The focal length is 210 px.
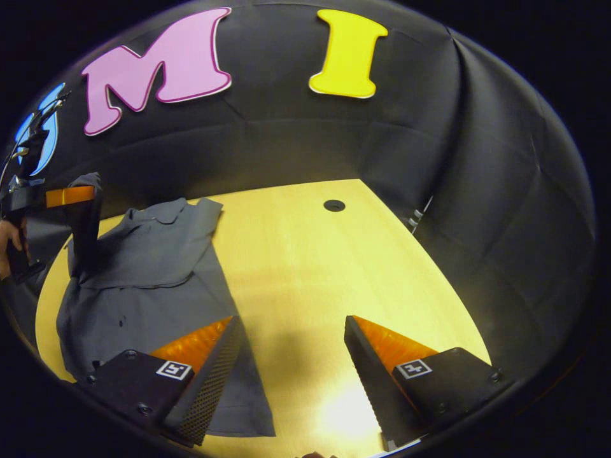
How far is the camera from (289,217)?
0.467 metres

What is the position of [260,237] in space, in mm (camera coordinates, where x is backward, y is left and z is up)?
(-414, 93, -20)

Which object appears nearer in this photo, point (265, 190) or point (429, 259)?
point (429, 259)

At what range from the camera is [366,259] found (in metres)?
0.361

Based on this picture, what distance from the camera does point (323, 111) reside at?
0.390 m

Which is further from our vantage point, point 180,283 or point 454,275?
point 454,275

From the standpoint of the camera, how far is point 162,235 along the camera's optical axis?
405 millimetres

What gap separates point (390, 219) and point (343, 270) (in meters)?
0.213

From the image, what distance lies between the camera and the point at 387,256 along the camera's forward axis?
14.39 inches

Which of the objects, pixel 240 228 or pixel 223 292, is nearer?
pixel 223 292

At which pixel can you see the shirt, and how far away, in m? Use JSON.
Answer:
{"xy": [139, 280], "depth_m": 0.281}

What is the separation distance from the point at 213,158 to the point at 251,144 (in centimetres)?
9.9

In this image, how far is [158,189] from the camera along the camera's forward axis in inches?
17.64

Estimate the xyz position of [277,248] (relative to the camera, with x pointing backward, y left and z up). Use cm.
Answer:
(-38.9, 5.3, -4.3)

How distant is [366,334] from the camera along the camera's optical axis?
0.109m

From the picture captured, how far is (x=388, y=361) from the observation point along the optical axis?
0.075 metres

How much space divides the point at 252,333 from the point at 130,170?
513 mm

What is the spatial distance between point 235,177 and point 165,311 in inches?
15.98
